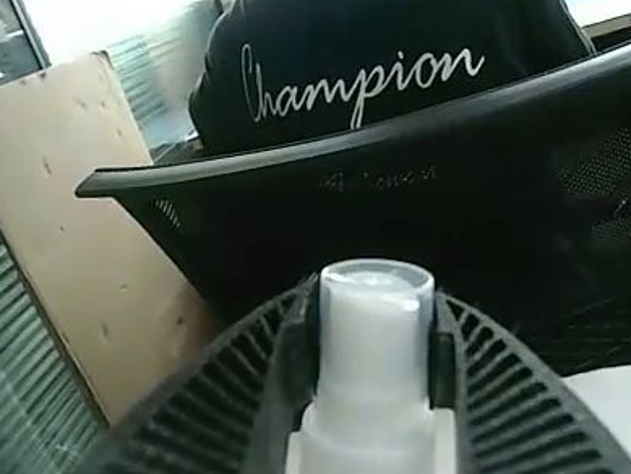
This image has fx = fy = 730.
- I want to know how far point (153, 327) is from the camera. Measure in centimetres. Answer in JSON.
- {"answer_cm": 123.2}
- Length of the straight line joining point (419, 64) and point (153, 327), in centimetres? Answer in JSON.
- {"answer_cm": 70.7}
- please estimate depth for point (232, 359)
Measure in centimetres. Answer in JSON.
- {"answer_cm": 11.3}
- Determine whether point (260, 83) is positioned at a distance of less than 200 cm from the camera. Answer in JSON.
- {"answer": true}
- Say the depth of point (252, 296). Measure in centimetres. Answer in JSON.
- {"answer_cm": 70.0}
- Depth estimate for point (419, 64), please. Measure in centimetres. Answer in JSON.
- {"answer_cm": 71.3}
